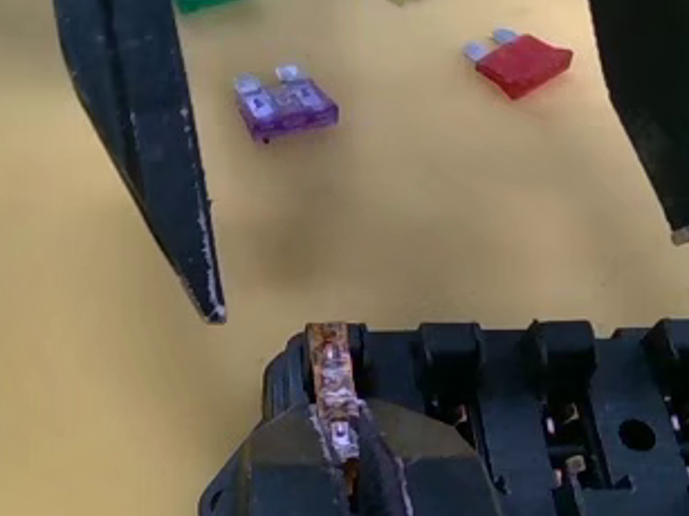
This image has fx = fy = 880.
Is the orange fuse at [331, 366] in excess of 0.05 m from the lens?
yep
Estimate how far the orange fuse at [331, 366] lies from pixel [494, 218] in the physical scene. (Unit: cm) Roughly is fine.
Straight line: 7 cm.
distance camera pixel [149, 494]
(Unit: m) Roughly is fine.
Roughly 0.13 m.
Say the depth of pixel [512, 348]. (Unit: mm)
129 mm or so.
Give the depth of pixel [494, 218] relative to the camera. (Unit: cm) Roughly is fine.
Somewhere near 18 cm.
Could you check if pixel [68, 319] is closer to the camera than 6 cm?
nope
